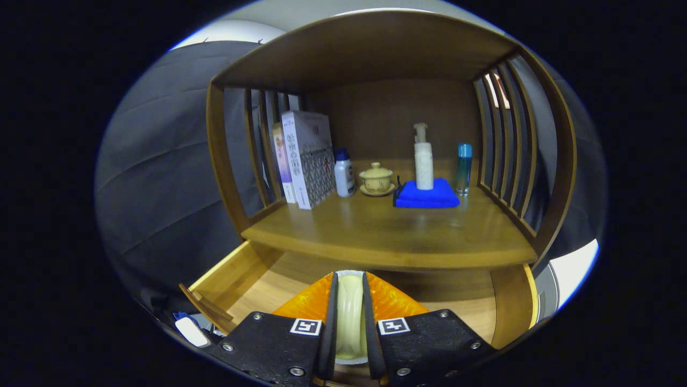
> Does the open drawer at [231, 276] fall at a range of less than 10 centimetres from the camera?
no
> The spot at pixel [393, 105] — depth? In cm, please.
Roughly 42.8 centimetres.
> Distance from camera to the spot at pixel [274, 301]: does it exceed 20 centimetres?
yes
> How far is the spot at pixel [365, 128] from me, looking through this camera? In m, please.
That's 0.487 metres.
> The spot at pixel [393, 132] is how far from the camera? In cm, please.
46.2 centimetres from the camera.
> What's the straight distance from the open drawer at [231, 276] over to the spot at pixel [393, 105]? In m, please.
Best guess: 0.618 metres.
